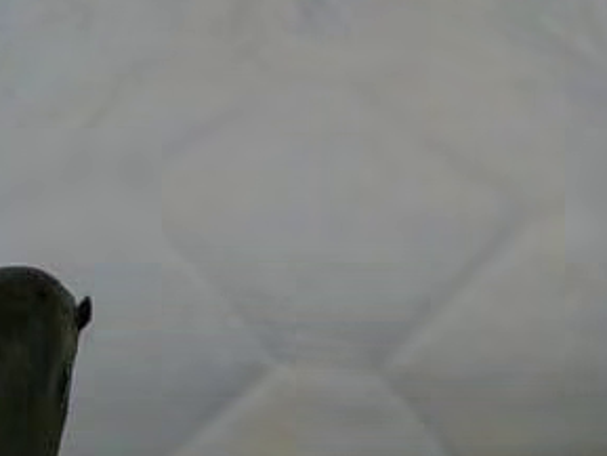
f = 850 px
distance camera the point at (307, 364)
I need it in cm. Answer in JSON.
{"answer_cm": 28.0}
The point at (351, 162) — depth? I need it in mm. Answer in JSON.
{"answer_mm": 320}
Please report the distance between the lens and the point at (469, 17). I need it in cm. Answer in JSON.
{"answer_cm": 40.1}
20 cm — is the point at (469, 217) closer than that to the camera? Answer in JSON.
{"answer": false}
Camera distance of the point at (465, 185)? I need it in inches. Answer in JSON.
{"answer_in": 12.6}
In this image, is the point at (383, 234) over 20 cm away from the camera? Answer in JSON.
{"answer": true}
